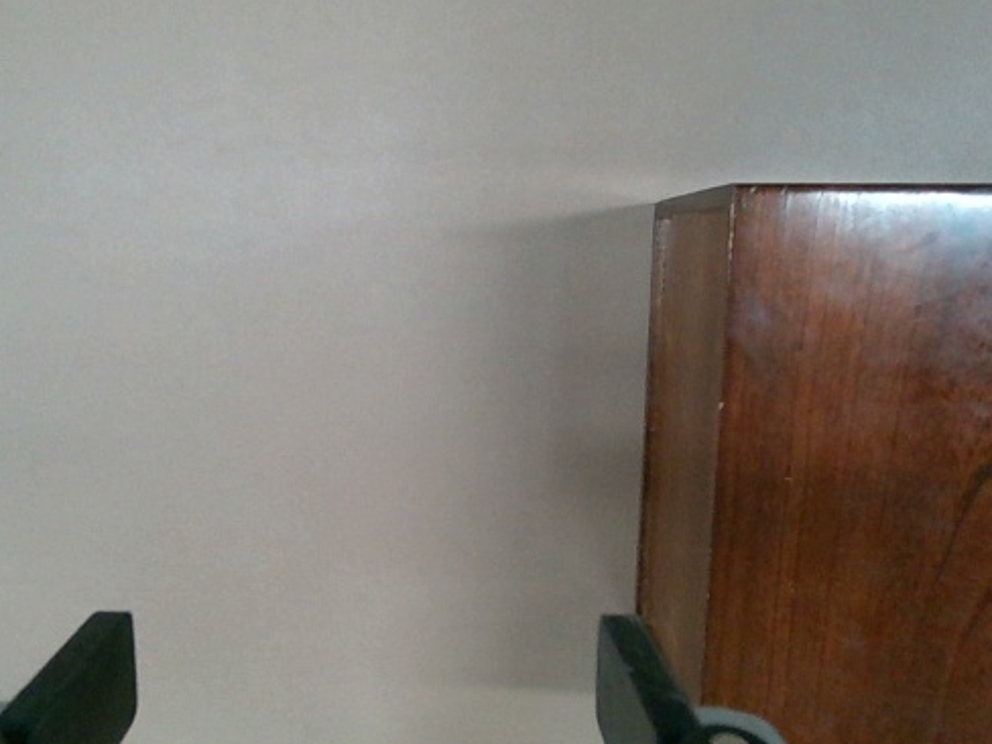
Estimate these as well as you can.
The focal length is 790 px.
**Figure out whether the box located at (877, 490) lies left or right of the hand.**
right

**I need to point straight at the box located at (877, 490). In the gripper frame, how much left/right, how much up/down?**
right 25.0 cm / down 2.8 cm

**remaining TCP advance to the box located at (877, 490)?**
24.1 cm

